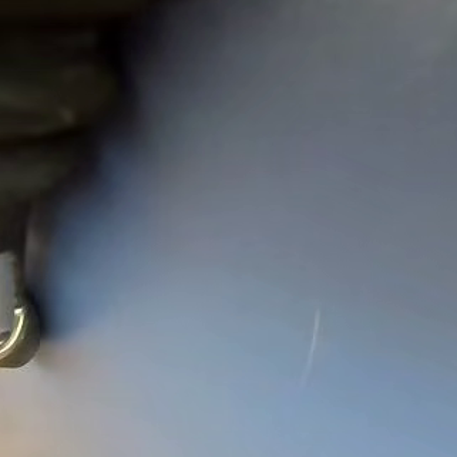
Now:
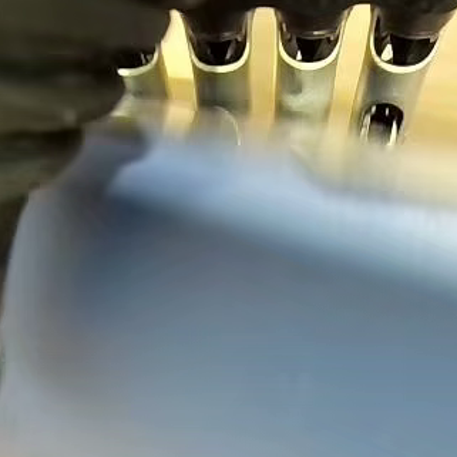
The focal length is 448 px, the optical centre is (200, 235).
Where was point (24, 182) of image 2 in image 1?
on the gripper
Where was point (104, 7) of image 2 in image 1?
on the gripper
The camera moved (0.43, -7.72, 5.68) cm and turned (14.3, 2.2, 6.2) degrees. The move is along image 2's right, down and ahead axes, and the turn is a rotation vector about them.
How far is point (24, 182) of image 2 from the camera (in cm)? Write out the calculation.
Same point in image 1: it moves with the camera, so can't triangulate
Depth ~ 5.5 cm
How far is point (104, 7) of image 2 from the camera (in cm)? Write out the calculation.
Same point in image 1: it moves with the camera, so can't triangulate
Depth ~ 4.7 cm
